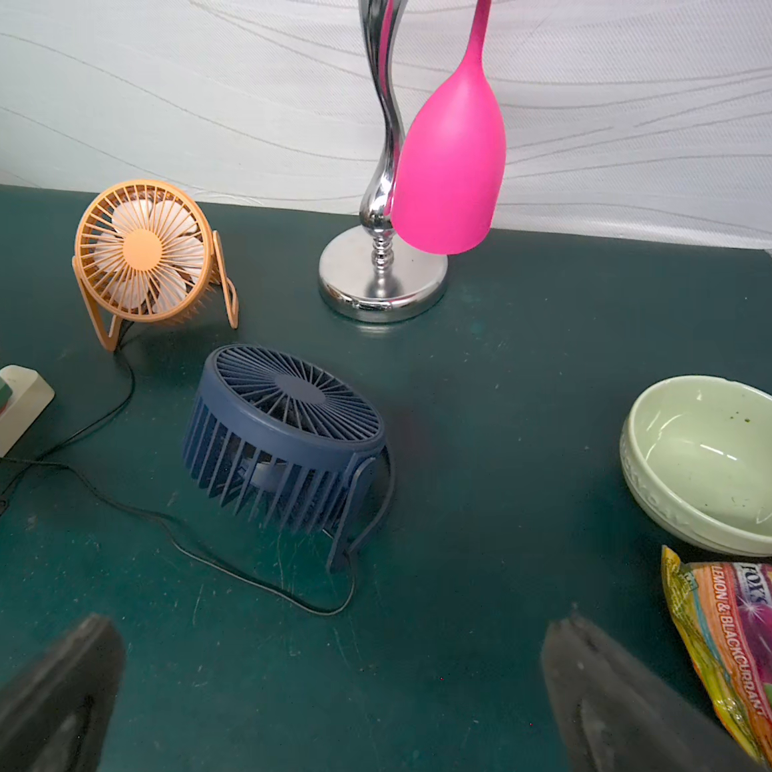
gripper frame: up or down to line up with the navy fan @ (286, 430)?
down
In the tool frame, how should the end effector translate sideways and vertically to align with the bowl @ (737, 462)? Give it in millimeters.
292 millimeters to the right and 99 millimeters down
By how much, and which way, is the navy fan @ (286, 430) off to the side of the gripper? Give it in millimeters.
23 millimeters to the left
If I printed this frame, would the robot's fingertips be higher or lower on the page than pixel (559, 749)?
higher
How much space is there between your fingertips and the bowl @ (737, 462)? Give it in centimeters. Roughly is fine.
~37 centimeters
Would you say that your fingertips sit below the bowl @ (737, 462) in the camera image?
yes
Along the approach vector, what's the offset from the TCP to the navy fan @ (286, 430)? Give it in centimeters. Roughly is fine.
~15 centimeters
